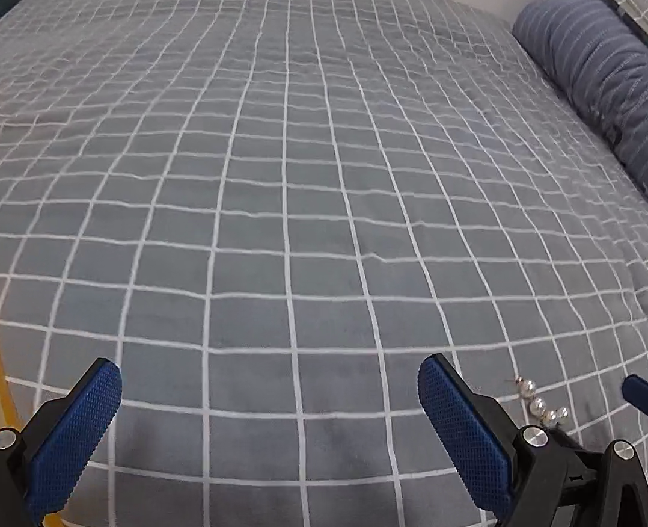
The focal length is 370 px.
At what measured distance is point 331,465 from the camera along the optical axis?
0.170m

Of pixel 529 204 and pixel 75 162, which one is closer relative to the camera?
pixel 75 162

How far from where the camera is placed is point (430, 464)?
176 millimetres

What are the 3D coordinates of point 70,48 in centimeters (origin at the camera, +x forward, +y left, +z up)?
(46.6, 44.1, 39.6)

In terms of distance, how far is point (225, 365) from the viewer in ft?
0.622

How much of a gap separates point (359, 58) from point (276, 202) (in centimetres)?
40.4

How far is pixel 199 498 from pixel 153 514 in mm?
25

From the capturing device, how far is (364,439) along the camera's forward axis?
7.11 inches

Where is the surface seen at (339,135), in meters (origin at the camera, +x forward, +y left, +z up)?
(0.364, -0.019, 0.130)

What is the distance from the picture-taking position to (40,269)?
0.196 meters

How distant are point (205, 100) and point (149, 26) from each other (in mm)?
374

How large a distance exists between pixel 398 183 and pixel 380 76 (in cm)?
28.0

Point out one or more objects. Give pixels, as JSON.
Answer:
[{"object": "blue striped bolster", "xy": [644, 120]}]

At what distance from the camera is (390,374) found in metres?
0.204

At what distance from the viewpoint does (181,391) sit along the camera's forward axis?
0.573 ft

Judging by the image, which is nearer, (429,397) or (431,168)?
(429,397)

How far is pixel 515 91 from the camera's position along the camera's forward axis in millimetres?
617

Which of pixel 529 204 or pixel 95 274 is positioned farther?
pixel 529 204
